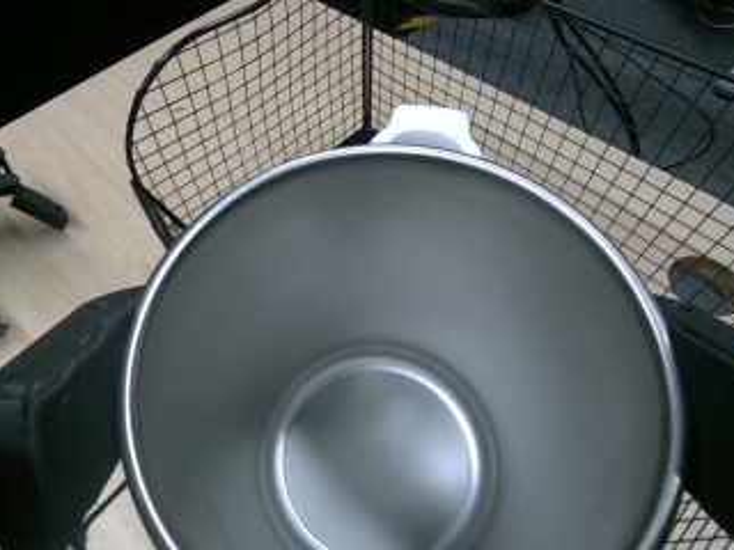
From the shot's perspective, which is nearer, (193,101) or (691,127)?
(193,101)

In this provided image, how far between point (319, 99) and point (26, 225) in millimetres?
276

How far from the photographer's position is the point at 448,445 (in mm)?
105

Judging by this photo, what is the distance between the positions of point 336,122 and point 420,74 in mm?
101

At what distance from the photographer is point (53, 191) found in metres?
0.41

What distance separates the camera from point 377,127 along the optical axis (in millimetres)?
449

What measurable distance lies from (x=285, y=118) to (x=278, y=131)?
1.4 cm

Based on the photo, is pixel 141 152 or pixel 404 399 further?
pixel 141 152

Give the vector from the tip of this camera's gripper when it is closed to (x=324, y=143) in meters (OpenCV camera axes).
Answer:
(-0.040, -0.125, 0.325)

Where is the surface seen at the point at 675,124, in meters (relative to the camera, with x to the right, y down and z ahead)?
(0.778, -0.380, 1.304)

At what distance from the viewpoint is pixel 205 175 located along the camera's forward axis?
41.6 cm

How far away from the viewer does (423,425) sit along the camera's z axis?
106mm

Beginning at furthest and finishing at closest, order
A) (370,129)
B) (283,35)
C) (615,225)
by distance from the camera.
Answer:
(283,35)
(370,129)
(615,225)

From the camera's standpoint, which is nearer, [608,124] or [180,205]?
[180,205]

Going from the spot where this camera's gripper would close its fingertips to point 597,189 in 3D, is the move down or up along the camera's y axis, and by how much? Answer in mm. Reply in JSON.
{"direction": "up", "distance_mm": 76}

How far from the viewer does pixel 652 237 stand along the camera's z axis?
1.251 ft

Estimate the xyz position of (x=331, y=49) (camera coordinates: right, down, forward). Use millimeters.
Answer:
(-37, -234, 513)

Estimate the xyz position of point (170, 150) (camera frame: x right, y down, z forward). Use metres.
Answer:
(-0.175, -0.111, 0.432)

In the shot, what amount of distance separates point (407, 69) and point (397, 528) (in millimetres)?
461

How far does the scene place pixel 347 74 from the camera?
19.07 inches

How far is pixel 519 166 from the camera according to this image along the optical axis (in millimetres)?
418

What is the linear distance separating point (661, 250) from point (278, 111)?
32.2 centimetres

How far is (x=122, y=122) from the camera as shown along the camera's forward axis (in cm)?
45.1

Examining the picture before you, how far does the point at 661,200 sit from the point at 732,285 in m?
0.08

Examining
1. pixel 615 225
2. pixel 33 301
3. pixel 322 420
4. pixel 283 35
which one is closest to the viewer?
pixel 322 420

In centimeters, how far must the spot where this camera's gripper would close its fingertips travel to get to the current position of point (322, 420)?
2.6

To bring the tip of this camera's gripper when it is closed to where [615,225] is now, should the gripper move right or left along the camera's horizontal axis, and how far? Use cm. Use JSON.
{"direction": "right", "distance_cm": 18.6}
